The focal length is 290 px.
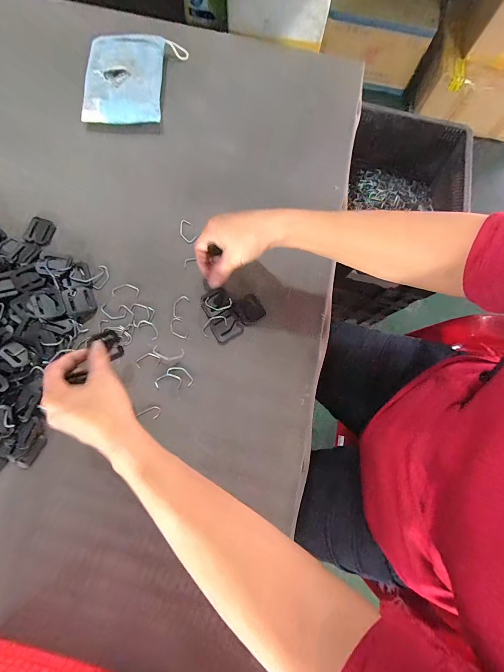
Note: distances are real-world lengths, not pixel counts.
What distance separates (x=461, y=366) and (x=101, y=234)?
531mm

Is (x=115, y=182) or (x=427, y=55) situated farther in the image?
(x=427, y=55)

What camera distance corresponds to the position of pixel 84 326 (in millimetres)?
382

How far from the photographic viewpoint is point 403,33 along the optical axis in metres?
1.158

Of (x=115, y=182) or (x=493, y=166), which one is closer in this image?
(x=115, y=182)

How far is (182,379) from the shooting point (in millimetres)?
371

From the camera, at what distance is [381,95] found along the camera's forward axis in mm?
1386

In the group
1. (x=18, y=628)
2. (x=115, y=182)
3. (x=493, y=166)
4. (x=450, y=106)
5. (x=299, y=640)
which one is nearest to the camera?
(x=299, y=640)

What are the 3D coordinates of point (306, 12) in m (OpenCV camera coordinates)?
(0.204, -1.212, 1.094)

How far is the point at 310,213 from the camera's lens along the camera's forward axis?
310 mm

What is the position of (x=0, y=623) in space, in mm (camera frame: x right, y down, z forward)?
(-258, 295, 299)

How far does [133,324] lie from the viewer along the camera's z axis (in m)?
0.386

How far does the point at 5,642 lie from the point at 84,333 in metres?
0.325

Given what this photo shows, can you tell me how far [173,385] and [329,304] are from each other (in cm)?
23.8

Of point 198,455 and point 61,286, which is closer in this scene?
point 198,455

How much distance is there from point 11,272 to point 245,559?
0.435 metres

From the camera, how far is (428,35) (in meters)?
1.199

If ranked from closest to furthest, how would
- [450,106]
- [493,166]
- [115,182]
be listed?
[115,182]
[450,106]
[493,166]

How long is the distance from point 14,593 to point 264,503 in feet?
0.912

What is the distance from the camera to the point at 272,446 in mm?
358

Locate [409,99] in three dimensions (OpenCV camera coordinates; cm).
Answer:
(75.2, -113.3, 139.6)

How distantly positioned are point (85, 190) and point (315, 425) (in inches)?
34.07

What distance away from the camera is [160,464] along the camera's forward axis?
248mm
